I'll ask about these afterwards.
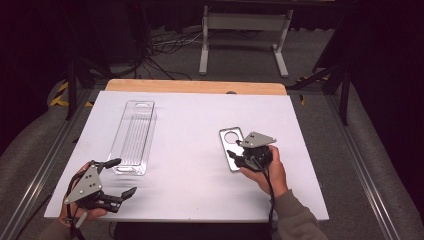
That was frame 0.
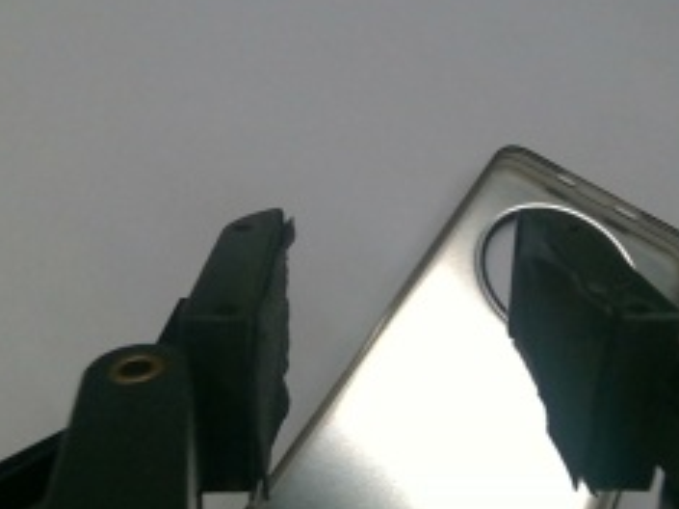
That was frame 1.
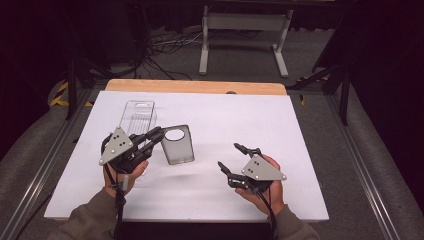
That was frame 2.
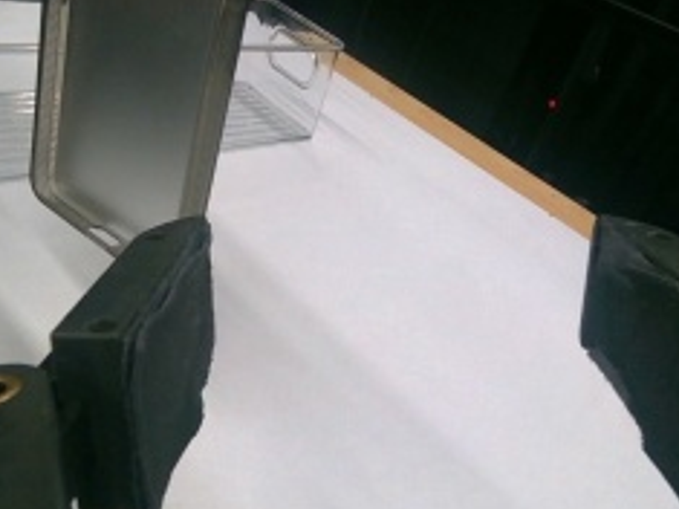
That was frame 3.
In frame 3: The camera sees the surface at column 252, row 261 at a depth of 326 millimeters.
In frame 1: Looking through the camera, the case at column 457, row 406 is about 184 millimeters away.
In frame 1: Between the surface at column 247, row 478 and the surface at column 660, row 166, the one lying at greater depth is the surface at column 660, row 166.
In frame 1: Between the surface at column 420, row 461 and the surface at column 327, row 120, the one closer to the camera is the surface at column 420, row 461.
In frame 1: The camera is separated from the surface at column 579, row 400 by 80 millimeters.
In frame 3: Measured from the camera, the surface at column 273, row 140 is 437 millimeters away.
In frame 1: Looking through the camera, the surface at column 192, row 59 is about 250 millimeters away.
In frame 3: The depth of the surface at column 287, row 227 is 360 millimeters.
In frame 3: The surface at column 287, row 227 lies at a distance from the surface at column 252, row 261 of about 42 millimeters.
